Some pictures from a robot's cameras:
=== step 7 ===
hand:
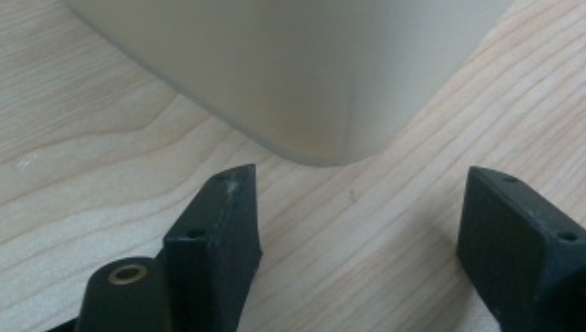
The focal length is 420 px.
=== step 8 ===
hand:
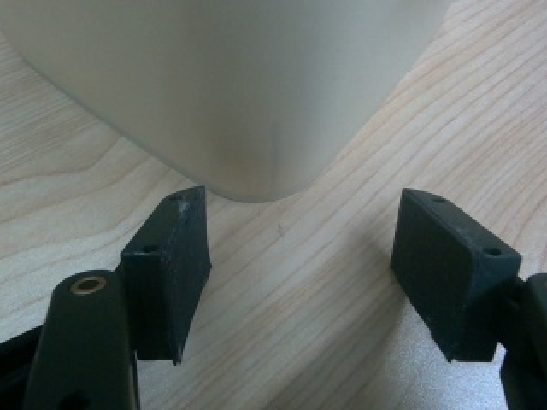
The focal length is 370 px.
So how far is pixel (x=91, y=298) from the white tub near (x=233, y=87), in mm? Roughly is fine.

Roughly 47 millimetres.

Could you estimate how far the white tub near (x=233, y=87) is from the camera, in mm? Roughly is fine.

Roughly 74 millimetres.

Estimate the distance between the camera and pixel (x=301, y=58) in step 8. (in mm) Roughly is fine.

Roughly 69 millimetres.

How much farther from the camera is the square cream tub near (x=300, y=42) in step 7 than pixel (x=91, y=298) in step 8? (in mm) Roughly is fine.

20 millimetres.

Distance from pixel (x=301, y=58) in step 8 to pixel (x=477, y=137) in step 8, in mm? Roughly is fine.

Roughly 90 millimetres.

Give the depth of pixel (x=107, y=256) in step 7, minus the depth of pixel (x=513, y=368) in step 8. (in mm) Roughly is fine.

44 millimetres.

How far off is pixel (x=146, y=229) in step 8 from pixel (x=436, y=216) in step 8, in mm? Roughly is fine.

Roughly 59 millimetres.

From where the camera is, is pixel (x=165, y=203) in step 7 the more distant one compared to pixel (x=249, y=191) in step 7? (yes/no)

Yes.

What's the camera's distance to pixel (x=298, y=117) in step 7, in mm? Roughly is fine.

Roughly 101 millimetres.

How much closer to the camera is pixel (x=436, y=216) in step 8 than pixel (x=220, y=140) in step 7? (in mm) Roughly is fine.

48 millimetres.

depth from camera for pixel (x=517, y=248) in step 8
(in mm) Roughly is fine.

Roughly 111 millimetres.

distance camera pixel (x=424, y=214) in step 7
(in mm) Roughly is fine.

Roughly 109 millimetres.

